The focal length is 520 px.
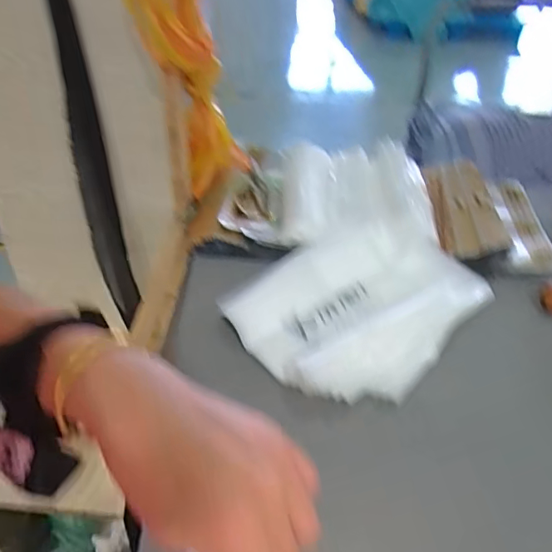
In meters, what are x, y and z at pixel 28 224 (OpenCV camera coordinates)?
(-0.421, -0.088, 0.888)

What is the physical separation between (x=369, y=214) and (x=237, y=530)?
0.56 meters

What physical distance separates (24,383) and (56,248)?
2.109 ft

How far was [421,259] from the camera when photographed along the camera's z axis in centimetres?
69.7

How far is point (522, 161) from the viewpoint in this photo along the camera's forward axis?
1.21 metres

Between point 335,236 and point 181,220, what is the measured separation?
0.24 metres

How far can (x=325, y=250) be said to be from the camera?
2.339ft

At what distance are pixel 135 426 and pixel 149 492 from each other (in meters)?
0.03

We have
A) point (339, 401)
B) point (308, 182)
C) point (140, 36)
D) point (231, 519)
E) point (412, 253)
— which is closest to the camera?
point (231, 519)

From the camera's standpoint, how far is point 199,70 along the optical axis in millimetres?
664

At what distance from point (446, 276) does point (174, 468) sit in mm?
490

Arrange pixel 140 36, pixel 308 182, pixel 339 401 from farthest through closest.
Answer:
pixel 308 182
pixel 140 36
pixel 339 401

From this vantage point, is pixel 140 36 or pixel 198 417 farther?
pixel 140 36

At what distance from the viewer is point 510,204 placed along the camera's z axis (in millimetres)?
825

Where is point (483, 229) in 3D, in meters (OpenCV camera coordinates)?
(0.296, -0.066, 0.744)

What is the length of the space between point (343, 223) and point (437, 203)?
165 mm

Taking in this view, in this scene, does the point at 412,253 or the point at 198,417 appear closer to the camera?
the point at 198,417

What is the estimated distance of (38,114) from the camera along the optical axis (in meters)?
0.75

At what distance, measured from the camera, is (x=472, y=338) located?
0.60 metres

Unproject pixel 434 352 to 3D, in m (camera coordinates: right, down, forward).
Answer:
(0.175, 0.084, 0.578)

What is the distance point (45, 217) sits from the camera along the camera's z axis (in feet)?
2.88

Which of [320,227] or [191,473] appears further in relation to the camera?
[320,227]

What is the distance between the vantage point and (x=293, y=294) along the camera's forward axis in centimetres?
64.7
